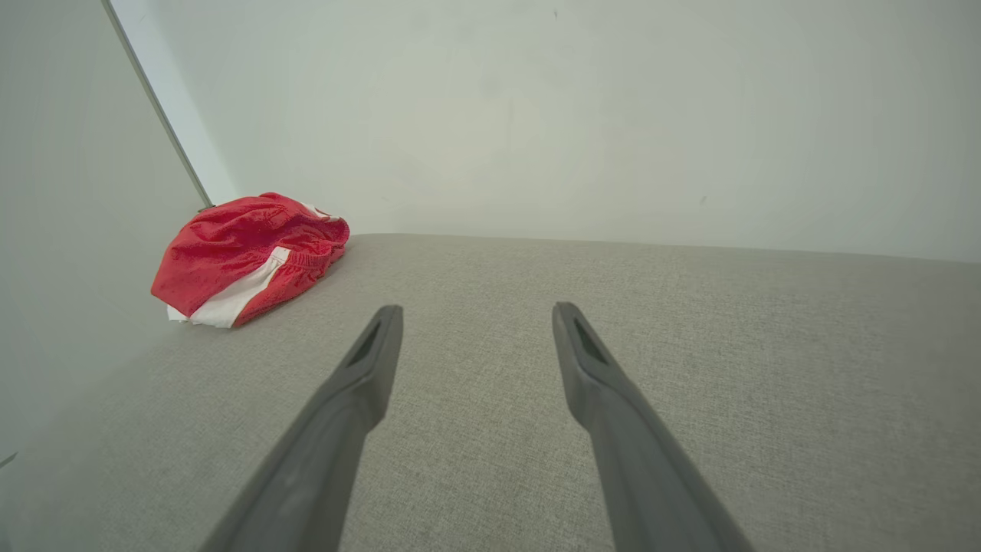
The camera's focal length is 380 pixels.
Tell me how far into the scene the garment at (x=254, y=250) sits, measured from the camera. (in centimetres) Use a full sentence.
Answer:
Measured from the camera, the garment at (x=254, y=250) is 42.9 centimetres away.
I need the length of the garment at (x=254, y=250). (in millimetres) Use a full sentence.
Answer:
The length of the garment at (x=254, y=250) is about 209 millimetres.
